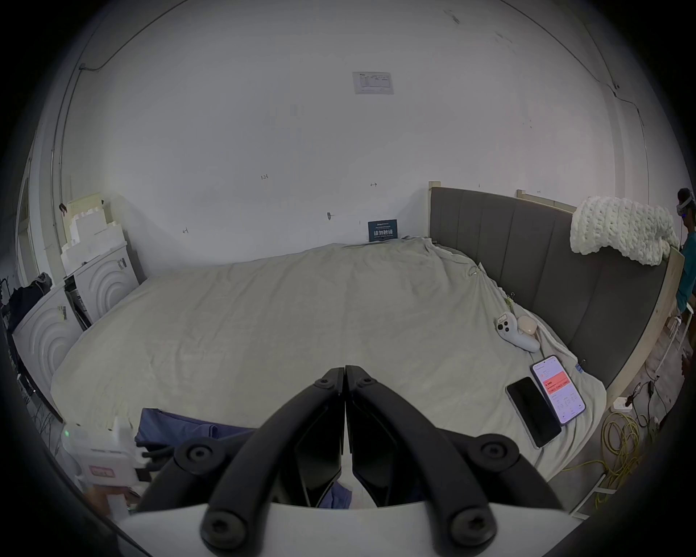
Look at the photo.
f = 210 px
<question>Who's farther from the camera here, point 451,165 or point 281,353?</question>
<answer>point 451,165</answer>
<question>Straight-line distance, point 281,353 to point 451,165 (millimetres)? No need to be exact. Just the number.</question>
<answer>1344</answer>
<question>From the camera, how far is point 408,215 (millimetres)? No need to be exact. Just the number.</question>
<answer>1187</answer>
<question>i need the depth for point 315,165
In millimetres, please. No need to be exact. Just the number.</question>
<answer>1019</answer>
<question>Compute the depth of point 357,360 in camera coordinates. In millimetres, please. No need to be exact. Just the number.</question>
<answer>426</answer>
